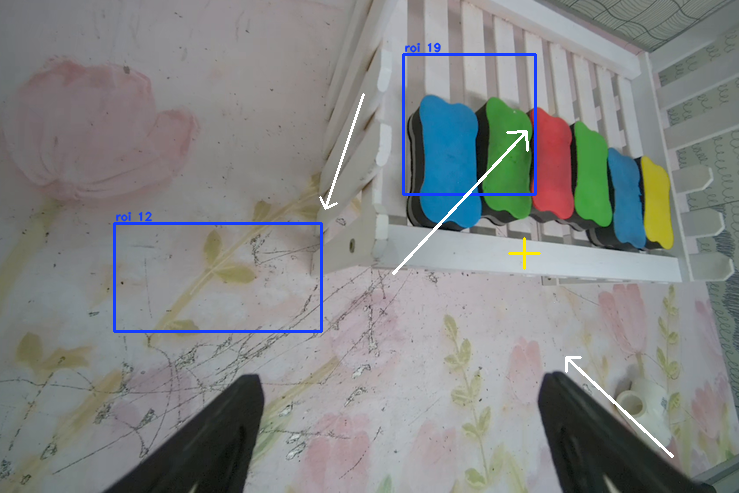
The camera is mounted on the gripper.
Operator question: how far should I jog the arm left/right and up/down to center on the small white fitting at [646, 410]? Right: 11.6 inches, down: 10.2 inches.
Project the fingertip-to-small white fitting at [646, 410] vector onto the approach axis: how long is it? 6.2 inches.
